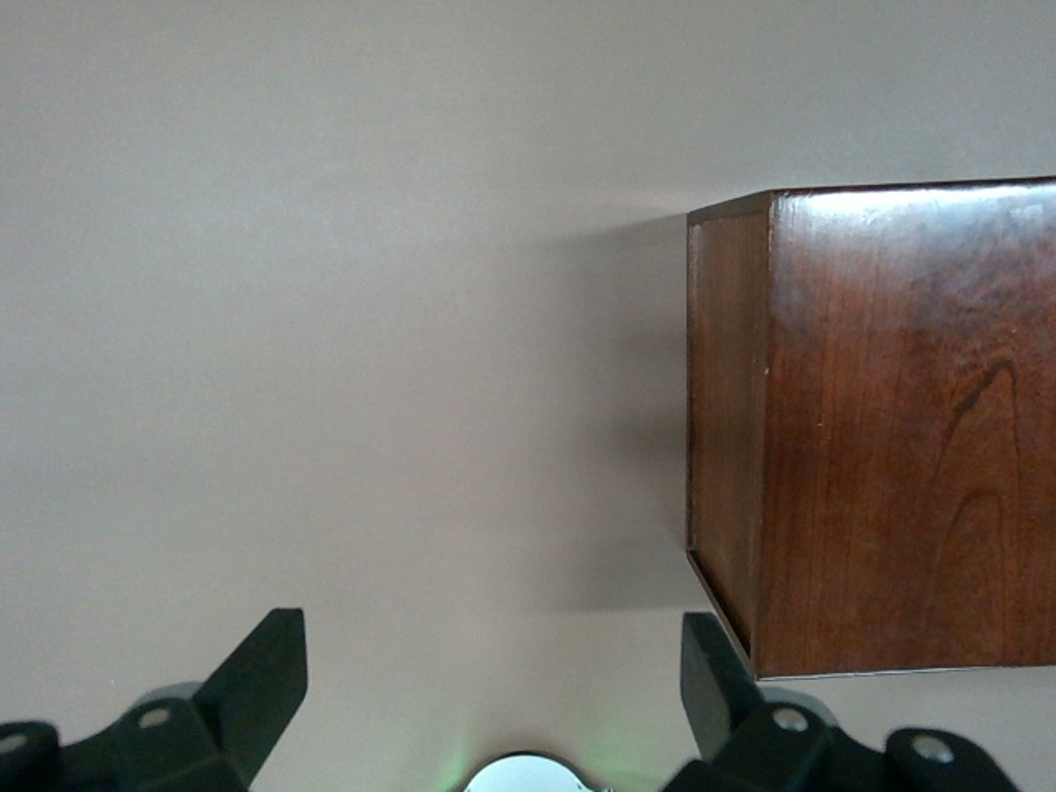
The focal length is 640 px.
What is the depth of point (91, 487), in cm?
65.0
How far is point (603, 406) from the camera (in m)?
0.636
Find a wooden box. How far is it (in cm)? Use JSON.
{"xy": [870, 499], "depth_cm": 43.5}
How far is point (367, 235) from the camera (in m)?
0.600
